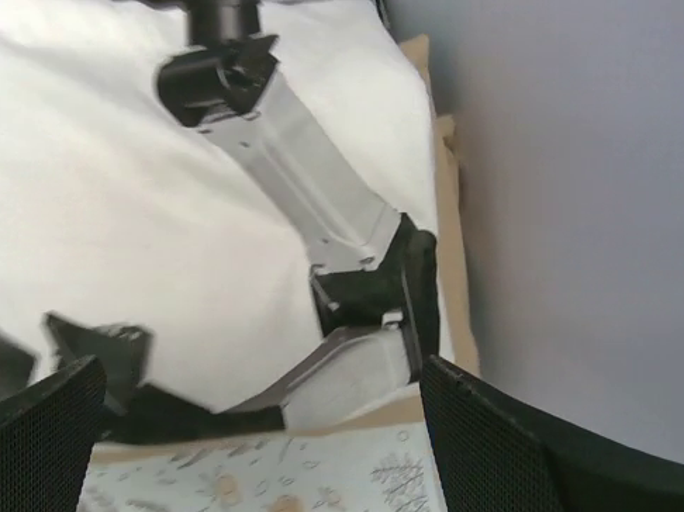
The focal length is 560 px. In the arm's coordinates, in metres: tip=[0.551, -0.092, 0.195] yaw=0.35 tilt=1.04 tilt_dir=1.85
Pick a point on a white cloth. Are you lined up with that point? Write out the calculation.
White cloth: at (117, 218)
Where the gripper would land if it went straight down: (238, 378)
Offset right in the image ≈ -0.055 m
Offset up in the image ≈ 0.069 m
Image right, in the arm's axes = (cos(yaw), sin(yaw)) = (cos(0.35), sin(0.35)) = (0.939, 0.343)
Image up, in the arm's axes = (-sin(yaw), cos(yaw)) = (-0.343, 0.939)
Move = offset right × image right + offset up × image up = -0.055 × (0.939, 0.343) + 0.069 × (-0.343, 0.939) = (-0.075, 0.046) m
Target = tip + move = (0.551, -0.092) + (-0.075, 0.046) = (0.476, -0.046) m
Length of the move = √((-0.075)² + 0.046²) = 0.088 m
Lined up (within 0.02 m)? 0.088 ≥ 0.02, so no
